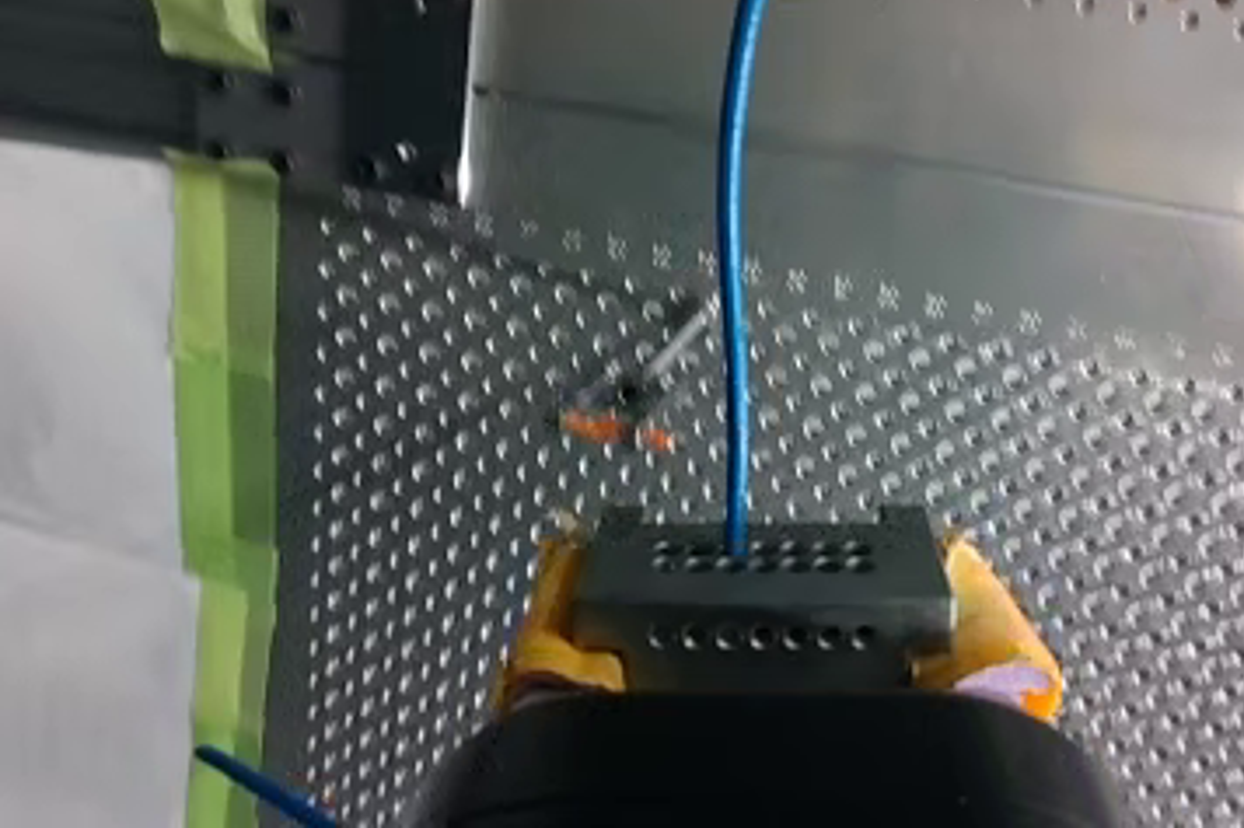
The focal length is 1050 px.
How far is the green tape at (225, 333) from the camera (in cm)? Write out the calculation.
True size ≈ 4.9 cm
Edges: (179, 461), (274, 461)
Size in pixels = 274 - 179 = 95 px
Distance from the camera = focal length * true size / size in pixels = 1050 * 4.9 / 95 = 54.2 cm
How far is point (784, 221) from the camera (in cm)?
44.5
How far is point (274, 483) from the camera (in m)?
0.519
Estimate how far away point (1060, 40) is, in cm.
40.8
